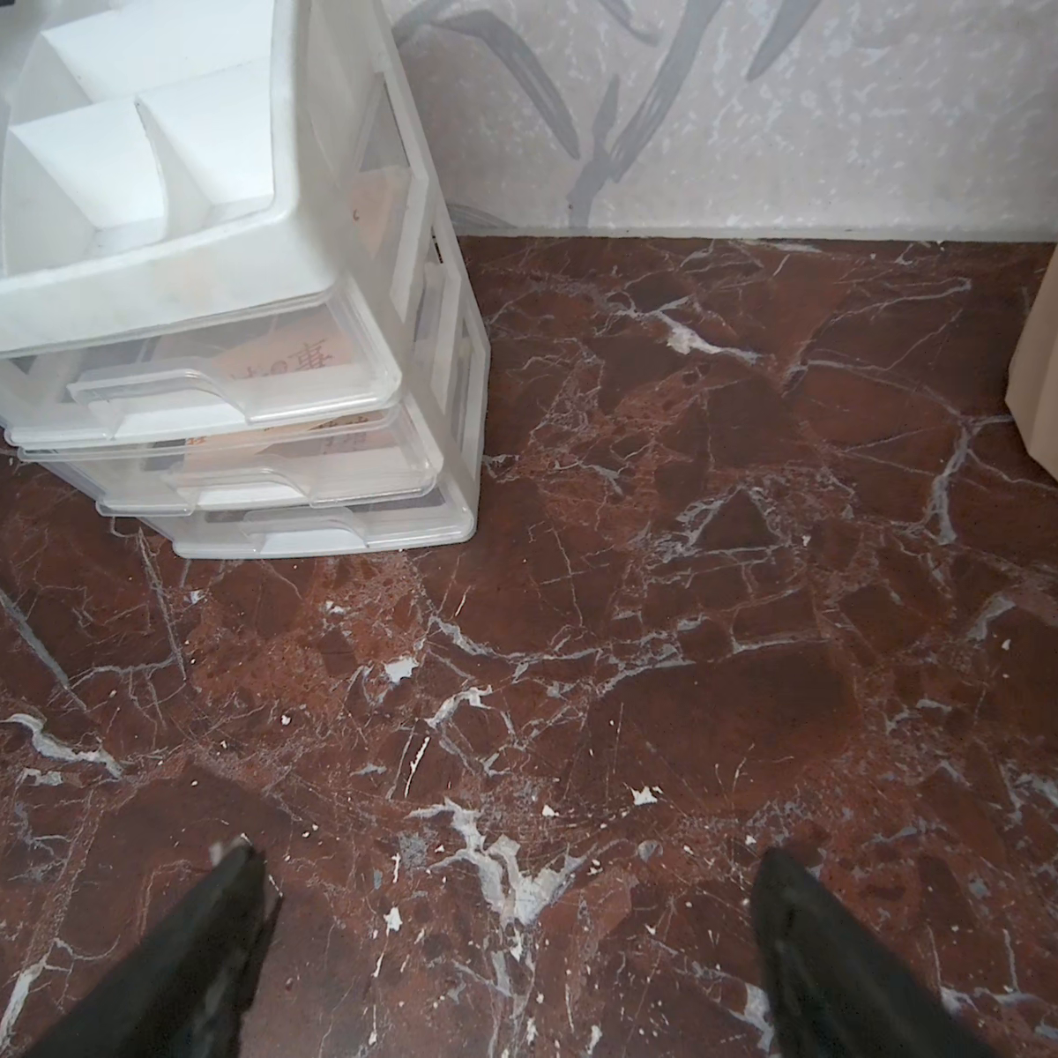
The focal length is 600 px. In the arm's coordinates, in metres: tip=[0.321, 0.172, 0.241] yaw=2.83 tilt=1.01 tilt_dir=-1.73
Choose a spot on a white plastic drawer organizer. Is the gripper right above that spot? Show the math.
White plastic drawer organizer: pixel (125, 204)
Spot straight below the gripper: (621, 896)
Gap right in the picture: about -0.214 m
Gap up in the picture: about 0.292 m
Picture right, in the arm's axes = (cos(yaw), sin(yaw)) = (cos(2.83), sin(2.83)) = (-0.952, 0.307)
Picture up, in the arm's axes = (-sin(yaw), cos(yaw)) = (-0.307, -0.952)
Move = gap right * picture right + gap up * picture up = -0.214 * (-0.952, 0.307) + 0.292 * (-0.307, -0.952) = (0.114, -0.344) m
Target = tip + move = (0.321, 0.172) + (0.114, -0.344) = (0.435, -0.172) m
Length of the move = sqrt(0.114^2 + (-0.344)^2) = 0.362 m
Lined up (within 0.02 m)? 0.362 >= 0.02, so no
